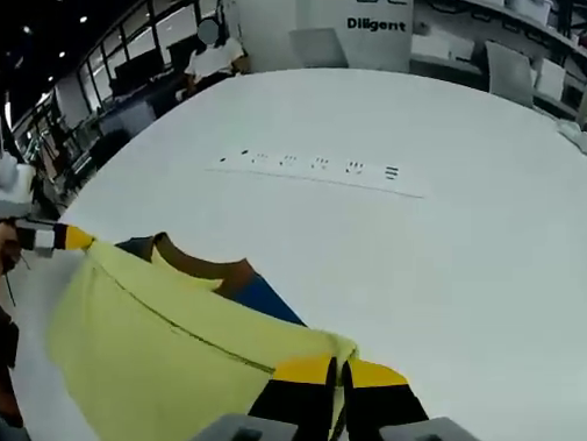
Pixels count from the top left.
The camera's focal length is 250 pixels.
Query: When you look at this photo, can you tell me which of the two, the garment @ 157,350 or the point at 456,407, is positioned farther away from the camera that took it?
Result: The garment @ 157,350
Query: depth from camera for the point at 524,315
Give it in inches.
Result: About 4.6 in
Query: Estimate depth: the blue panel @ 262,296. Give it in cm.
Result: About 17.4 cm
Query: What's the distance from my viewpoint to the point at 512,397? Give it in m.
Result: About 0.080 m
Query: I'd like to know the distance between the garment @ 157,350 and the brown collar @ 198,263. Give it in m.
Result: About 0.086 m
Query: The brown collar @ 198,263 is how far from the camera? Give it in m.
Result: About 0.209 m
